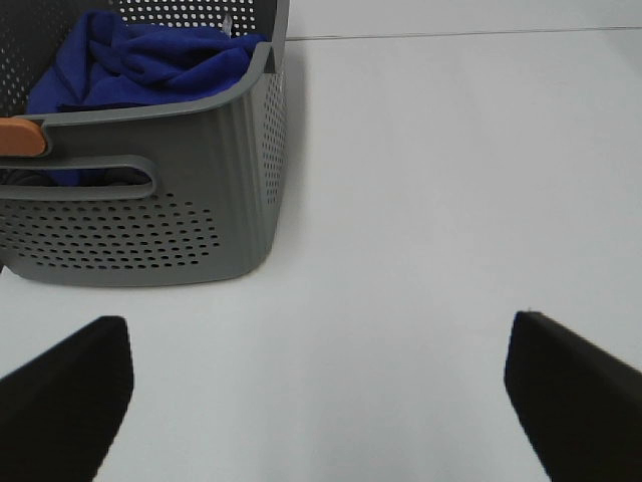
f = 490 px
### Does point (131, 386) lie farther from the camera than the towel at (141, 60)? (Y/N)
N

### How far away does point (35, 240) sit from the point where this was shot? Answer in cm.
It's about 36.8 cm away.

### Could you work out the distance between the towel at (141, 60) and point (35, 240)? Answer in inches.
It's about 8.4 in.

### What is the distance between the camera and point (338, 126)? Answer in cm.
Close to 56.5 cm.

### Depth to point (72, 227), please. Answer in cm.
35.3 cm, roughly.

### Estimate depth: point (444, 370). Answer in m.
It's roughly 0.373 m from the lens.

